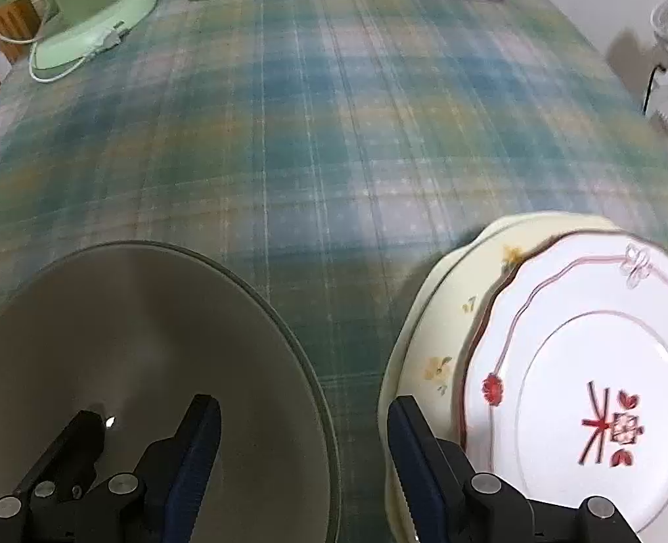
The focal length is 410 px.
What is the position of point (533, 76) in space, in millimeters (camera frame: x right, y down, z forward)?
(179, -175, 300)

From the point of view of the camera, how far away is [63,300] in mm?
113

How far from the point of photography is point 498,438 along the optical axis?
13.4 cm

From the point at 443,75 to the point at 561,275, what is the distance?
206 millimetres

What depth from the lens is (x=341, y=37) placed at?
12.43 inches

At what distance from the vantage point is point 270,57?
301mm

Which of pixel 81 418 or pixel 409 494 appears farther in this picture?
pixel 81 418

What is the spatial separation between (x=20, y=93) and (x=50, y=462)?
0.426 meters

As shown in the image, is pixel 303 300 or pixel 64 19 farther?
pixel 64 19

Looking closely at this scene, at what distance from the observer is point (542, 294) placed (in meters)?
0.158

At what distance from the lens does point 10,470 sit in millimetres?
94

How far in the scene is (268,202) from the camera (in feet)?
0.762

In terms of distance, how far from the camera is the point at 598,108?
288mm

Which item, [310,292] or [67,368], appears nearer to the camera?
[67,368]

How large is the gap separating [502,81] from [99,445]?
36.2 cm

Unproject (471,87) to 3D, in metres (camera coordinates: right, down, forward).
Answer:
(0.111, -0.147, 0.286)

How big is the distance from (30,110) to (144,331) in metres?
0.342

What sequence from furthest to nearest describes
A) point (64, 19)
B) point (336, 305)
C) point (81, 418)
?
point (64, 19)
point (336, 305)
point (81, 418)

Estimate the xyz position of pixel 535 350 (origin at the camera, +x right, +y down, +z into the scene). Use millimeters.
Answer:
(90, 33, 162)

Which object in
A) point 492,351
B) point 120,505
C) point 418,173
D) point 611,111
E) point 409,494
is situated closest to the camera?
point 120,505

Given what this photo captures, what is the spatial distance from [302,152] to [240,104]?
72 mm

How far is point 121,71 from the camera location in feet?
1.008
